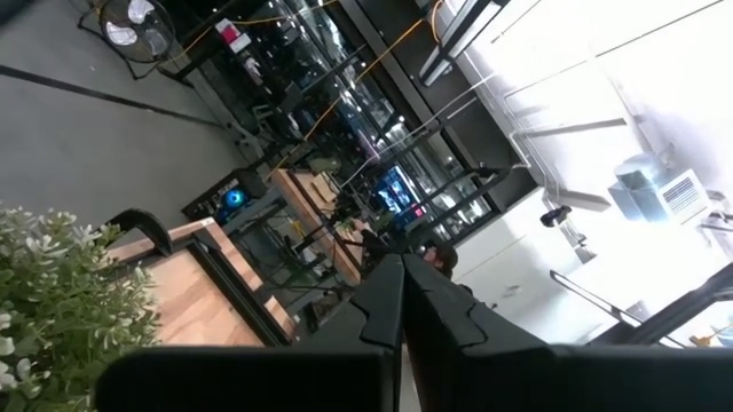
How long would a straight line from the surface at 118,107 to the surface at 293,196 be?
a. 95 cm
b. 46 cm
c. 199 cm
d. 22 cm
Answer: c.
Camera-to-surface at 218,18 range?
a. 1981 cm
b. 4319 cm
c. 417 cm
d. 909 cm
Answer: c.
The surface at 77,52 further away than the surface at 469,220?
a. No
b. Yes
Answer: a.
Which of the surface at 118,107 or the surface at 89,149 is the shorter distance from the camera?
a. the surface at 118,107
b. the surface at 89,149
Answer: b.
